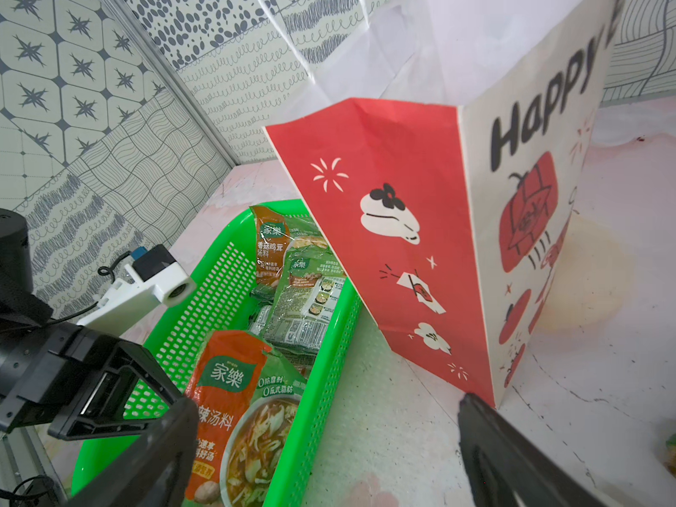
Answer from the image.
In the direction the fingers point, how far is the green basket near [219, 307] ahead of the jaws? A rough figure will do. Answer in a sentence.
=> In the pointing direction, the distance still to close between the jaws and the green basket near [219, 307] is 28 centimeters.
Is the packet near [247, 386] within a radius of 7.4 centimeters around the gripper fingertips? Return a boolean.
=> false
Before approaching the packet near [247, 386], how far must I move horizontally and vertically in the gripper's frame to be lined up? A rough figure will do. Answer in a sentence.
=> The alignment correction needed for the packet near [247, 386] in the tool frame is 7 centimeters to the left and 12 centimeters down.
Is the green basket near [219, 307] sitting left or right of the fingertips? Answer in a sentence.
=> Compared with the jaws, the green basket near [219, 307] is off to the left.
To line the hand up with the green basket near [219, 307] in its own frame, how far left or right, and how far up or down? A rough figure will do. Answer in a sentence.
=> The sideways and vertical offset from the gripper's axis to the green basket near [219, 307] is 16 centimeters to the left and 18 centimeters down.
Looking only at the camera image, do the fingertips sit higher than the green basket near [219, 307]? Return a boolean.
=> False.
